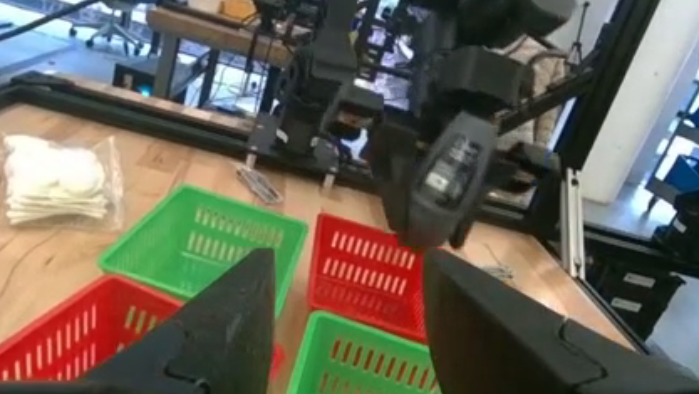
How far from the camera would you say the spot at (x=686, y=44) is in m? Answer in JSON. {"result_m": 4.163}
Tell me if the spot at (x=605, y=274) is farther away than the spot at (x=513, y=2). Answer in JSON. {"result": true}
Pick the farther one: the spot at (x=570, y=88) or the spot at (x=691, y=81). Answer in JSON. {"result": "spot at (x=691, y=81)"}
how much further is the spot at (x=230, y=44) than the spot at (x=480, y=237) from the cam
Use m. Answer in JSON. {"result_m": 1.132}
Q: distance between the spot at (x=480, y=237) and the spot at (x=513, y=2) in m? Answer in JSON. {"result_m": 0.388}
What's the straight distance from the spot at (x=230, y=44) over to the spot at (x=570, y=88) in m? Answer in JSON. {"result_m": 1.397}
